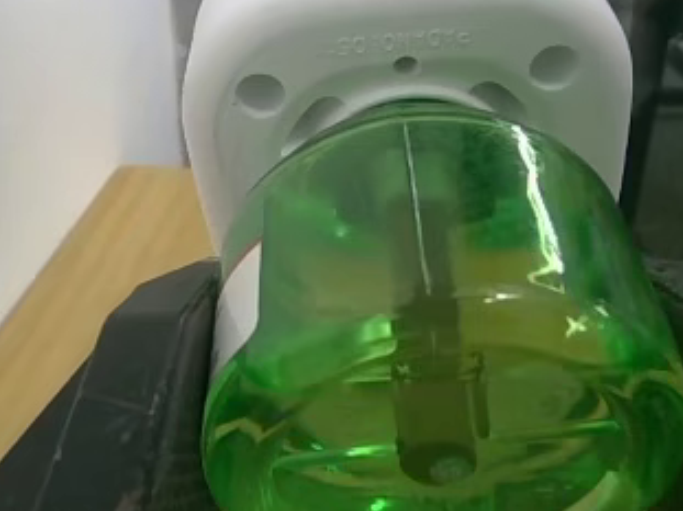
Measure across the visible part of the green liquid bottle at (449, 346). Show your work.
Actual size ≈ 3.9 cm
Opposite edges: (217, 322), (682, 370)
Size in pixels = √((682 − 217)² + (370 − 322)²) = 467 px
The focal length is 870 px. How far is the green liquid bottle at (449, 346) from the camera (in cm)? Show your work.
Distance = focal length × actual size / size in pixels = 870 × 3.9 / 467 = 7.3 cm
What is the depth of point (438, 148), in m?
0.078
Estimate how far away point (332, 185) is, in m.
0.078
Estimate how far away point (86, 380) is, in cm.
6.9
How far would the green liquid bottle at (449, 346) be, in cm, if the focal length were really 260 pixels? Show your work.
Distance = focal length × actual size / size in pixels = 260 × 3.9 / 467 = 2.2 cm
